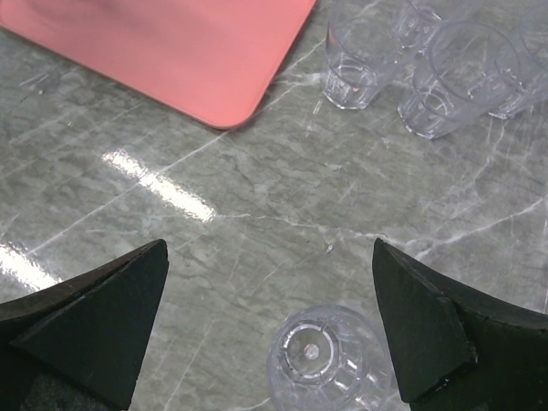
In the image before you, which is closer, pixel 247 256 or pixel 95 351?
pixel 95 351

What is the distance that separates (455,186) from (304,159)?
16.2 centimetres

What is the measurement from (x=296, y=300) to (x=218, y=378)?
96mm

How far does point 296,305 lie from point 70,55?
1.126ft

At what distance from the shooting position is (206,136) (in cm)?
36.5

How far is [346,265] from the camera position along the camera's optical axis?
1.122 feet

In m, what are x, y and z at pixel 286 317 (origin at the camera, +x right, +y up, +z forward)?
(0.012, -0.102, 0.327)

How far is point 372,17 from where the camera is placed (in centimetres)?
41.5

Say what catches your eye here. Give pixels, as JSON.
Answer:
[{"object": "upright glass", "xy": [323, 371]}]

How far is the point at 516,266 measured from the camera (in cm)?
35.3

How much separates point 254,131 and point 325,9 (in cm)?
17.8

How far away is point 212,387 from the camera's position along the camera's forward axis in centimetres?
30.8

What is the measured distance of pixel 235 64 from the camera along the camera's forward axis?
15.08 inches

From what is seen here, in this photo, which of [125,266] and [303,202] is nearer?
[125,266]

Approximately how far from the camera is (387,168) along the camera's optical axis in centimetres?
37.0

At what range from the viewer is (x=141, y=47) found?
38.1 cm

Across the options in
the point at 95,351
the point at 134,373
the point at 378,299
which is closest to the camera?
the point at 95,351

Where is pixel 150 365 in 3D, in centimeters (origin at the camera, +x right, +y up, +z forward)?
(-10.6, -13.8, 31.0)
